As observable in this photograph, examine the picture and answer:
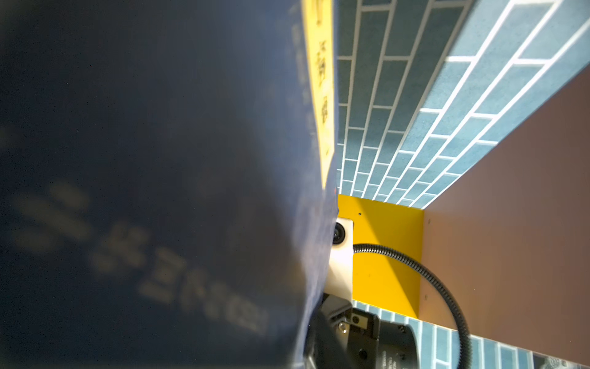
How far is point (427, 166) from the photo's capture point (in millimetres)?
501

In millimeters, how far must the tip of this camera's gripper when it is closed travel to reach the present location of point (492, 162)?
300

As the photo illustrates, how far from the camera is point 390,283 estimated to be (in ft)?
1.283

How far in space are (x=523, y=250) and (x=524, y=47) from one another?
0.241 m

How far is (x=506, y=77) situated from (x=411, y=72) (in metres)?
0.121

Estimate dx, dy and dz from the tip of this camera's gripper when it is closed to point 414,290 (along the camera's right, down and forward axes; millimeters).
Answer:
(231, 108, 284)

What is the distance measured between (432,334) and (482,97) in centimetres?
66.6

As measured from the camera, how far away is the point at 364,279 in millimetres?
403

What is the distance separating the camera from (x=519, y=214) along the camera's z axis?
19.5cm

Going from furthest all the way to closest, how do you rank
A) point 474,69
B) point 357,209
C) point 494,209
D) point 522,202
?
point 357,209
point 474,69
point 494,209
point 522,202

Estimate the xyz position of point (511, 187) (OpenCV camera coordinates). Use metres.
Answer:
(0.227, -0.010, 0.210)

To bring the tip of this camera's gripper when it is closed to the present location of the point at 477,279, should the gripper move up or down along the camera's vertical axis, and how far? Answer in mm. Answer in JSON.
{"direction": "down", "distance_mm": 36}

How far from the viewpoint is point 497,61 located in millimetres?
276

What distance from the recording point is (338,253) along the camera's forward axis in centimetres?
16.0

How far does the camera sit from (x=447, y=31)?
0.263 metres

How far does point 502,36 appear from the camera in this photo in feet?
0.830

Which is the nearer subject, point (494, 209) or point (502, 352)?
point (494, 209)

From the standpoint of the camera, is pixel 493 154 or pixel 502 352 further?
pixel 502 352

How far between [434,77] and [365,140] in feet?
0.588

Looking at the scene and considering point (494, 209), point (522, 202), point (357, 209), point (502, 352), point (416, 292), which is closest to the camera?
point (522, 202)

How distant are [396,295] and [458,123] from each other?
0.314m

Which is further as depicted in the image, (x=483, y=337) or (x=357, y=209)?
(x=357, y=209)

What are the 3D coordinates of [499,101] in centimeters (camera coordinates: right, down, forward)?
(32.7, -14.0, 32.0)

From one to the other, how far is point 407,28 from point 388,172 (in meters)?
0.354

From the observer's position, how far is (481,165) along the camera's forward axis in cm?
26.4

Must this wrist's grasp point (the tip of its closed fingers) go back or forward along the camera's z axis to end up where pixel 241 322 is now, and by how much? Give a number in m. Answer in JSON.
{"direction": "back", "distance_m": 0.050}

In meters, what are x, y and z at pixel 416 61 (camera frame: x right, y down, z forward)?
(0.187, -0.187, 0.302)
